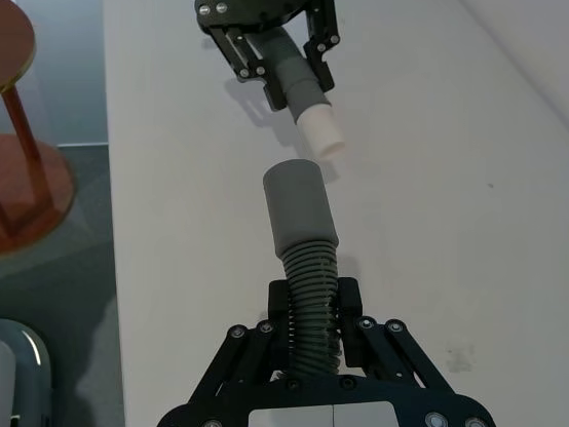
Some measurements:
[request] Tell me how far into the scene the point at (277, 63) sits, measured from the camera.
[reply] 0.244 m.
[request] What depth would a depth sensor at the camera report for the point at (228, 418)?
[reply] 0.103 m.
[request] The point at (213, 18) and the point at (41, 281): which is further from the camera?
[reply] The point at (41, 281).
